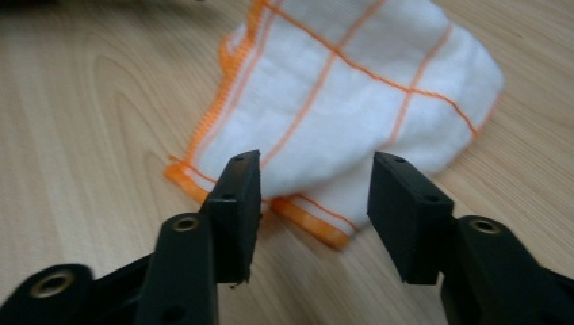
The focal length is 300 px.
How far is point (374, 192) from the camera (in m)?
0.096
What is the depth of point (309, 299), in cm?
11.6
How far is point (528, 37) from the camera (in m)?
0.233
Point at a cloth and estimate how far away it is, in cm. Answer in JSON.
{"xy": [359, 77], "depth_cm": 14.4}
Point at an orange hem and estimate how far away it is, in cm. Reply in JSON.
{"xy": [324, 232], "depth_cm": 12.7}
